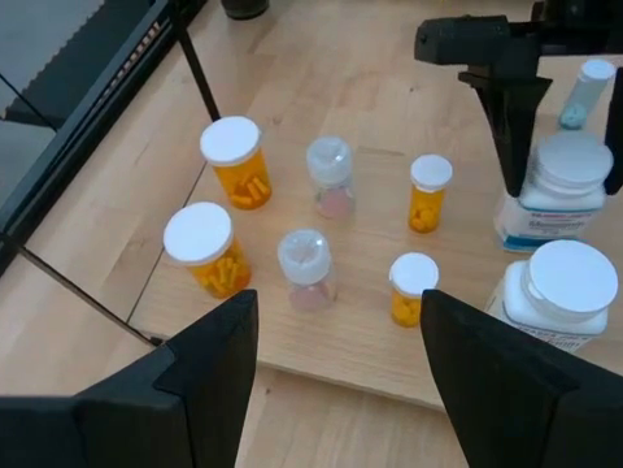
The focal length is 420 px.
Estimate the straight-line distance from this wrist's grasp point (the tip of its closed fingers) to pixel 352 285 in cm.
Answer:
20.0

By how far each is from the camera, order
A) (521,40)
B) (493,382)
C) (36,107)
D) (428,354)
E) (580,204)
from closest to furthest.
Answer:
(493,382)
(428,354)
(521,40)
(580,204)
(36,107)

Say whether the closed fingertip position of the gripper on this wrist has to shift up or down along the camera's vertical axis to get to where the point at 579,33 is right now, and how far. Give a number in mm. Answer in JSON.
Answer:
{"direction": "up", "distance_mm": 119}

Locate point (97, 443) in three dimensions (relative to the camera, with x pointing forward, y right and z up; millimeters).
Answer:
(38, -20, -20)

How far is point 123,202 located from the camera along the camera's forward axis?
0.439 m

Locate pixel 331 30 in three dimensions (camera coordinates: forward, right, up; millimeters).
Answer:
(552, 26, 266)

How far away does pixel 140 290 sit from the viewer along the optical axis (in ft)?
1.245

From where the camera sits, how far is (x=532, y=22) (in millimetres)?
215

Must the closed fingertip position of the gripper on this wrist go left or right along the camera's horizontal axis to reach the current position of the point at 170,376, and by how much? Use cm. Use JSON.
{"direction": "left", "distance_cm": 2.8}

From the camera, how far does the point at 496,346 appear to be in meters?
0.073

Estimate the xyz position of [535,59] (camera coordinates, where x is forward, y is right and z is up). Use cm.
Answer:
(20.6, 10.8, 8.5)

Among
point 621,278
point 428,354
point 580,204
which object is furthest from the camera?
point 621,278

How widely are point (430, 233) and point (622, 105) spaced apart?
0.138m

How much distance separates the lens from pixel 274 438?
300mm

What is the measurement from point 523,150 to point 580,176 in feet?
0.112

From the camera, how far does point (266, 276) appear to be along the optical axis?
1.050 ft

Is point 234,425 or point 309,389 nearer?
point 234,425

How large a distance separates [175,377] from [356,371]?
228 millimetres

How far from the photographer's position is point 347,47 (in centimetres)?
52.9

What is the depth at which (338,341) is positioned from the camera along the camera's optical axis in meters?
0.287

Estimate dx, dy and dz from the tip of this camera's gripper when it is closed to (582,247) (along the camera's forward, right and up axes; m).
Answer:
(0.103, 0.128, 0.013)

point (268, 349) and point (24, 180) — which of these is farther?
point (24, 180)

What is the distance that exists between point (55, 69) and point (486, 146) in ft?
7.923

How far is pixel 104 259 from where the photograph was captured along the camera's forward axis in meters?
0.403

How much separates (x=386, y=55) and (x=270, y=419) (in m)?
0.425

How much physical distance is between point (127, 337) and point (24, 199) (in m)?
0.204

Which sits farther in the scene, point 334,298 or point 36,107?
point 36,107
